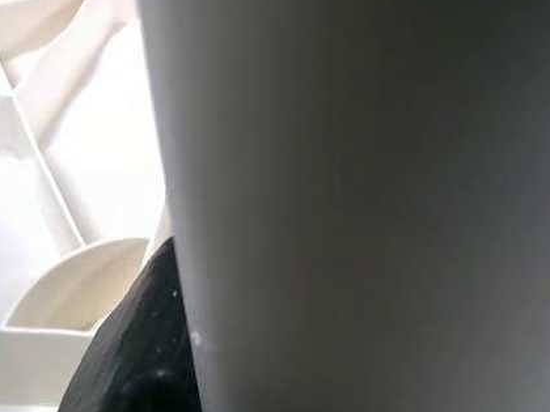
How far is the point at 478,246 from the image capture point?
0.051m

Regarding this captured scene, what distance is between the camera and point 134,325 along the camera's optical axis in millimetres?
64

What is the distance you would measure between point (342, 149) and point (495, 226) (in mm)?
16

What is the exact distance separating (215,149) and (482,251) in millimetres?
28

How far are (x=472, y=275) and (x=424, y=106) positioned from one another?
0.018 m

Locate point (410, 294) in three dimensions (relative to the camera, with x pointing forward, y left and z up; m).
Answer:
(0.054, -0.014, -0.009)

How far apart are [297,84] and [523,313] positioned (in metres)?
0.033

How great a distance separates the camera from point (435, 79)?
0.143 feet

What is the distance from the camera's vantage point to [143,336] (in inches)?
2.44

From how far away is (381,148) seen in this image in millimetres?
47

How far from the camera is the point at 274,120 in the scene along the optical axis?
0.049m

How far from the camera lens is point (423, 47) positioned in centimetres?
4.3

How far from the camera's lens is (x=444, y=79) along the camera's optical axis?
44 mm

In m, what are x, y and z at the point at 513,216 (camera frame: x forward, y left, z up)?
(0.049, -0.022, -0.001)

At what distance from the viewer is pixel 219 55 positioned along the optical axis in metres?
0.049

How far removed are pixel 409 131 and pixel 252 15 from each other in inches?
0.68

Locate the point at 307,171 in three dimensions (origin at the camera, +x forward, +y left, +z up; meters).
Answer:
(0.050, -0.003, 0.003)
